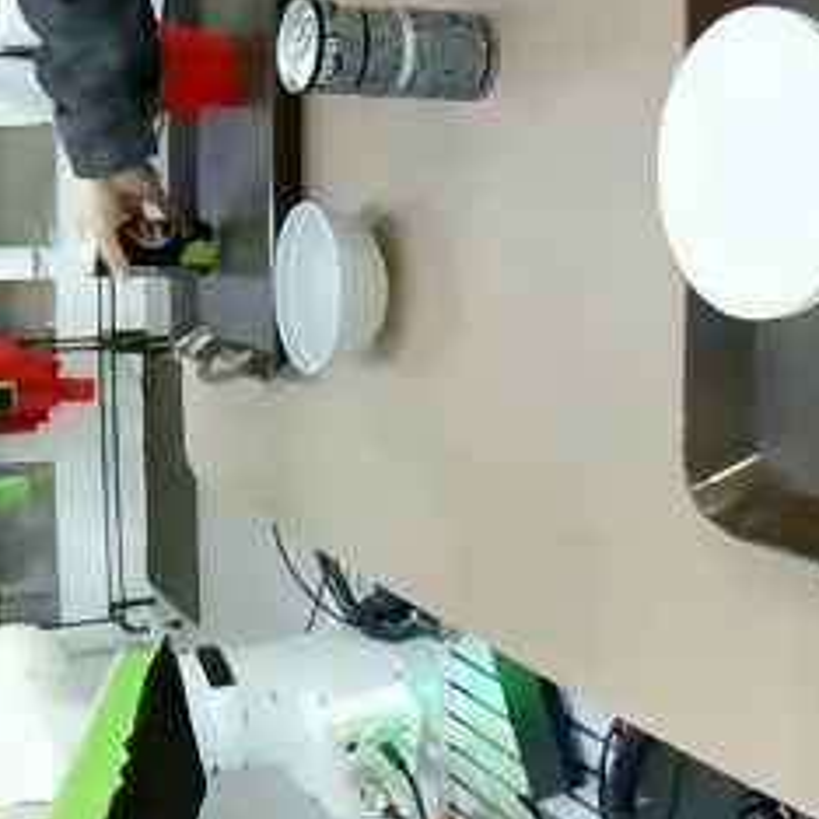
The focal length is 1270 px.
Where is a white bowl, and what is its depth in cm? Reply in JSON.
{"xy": [785, 155], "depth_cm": 43.3}
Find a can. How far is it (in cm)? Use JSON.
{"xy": [334, 47], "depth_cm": 65.2}
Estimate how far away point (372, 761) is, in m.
1.100
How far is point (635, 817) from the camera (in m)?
0.846
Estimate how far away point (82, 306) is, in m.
4.477
